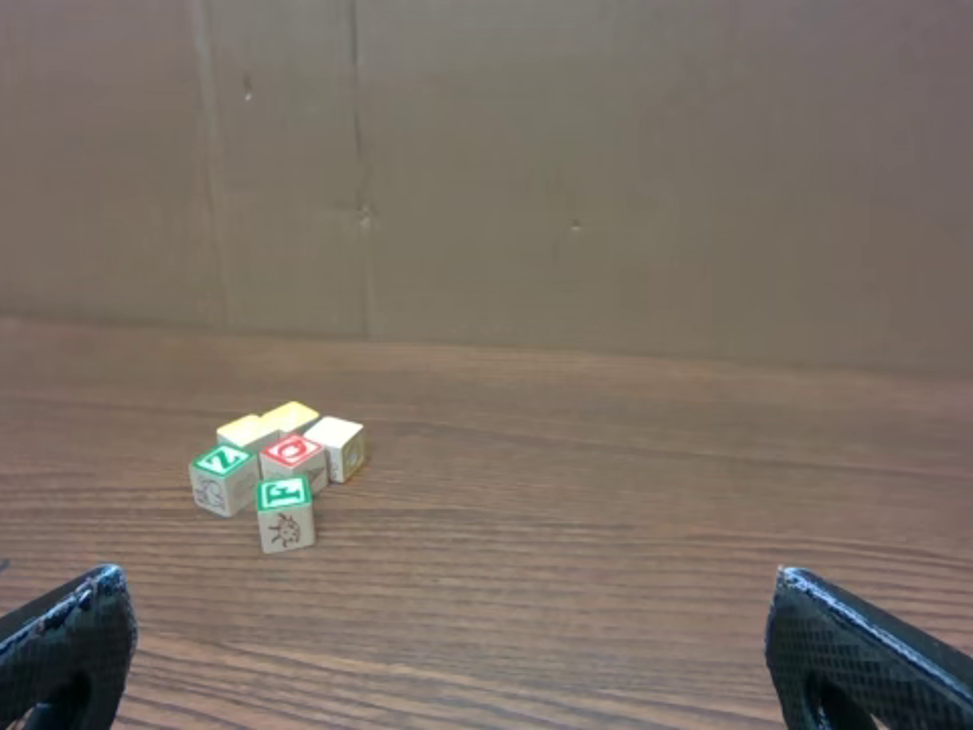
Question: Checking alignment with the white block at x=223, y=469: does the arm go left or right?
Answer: Left

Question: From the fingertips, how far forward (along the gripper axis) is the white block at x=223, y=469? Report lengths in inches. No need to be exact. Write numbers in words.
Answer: Ten inches

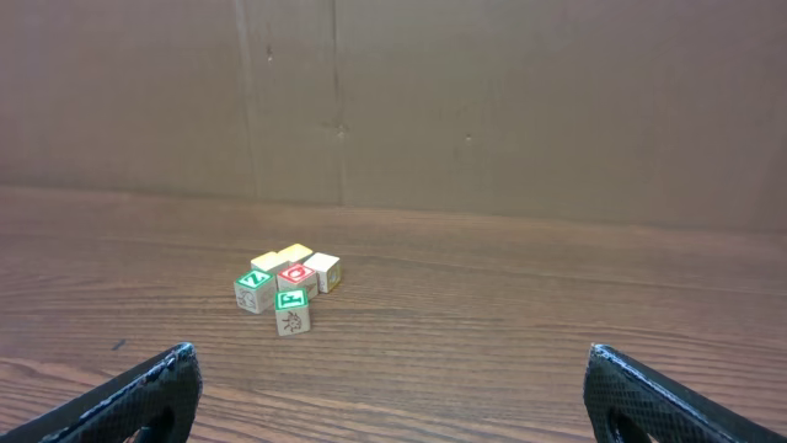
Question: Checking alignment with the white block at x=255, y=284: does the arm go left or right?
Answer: Left

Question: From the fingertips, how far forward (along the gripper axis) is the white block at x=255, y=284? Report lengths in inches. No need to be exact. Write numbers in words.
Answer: Ten inches

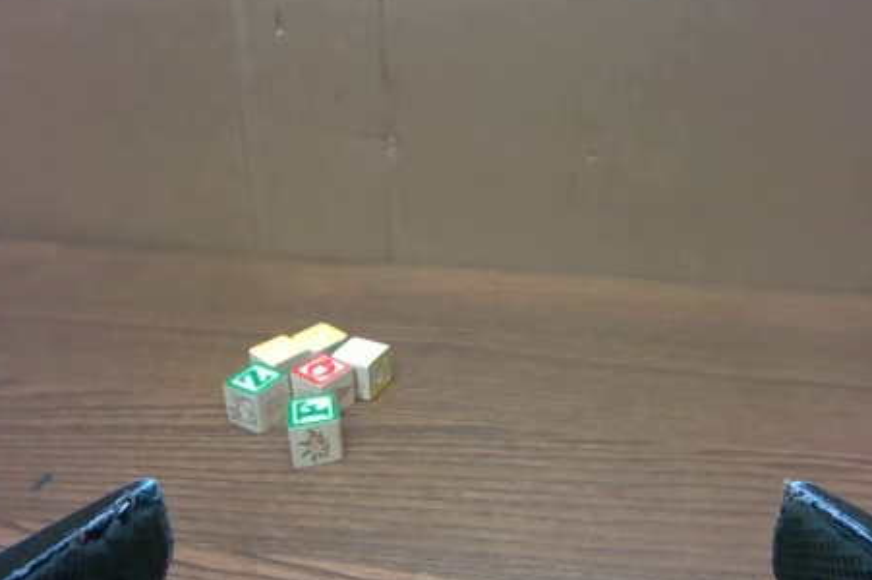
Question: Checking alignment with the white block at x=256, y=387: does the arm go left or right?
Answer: Left

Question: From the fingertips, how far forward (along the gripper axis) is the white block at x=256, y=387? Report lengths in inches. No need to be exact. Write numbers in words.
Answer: Ten inches

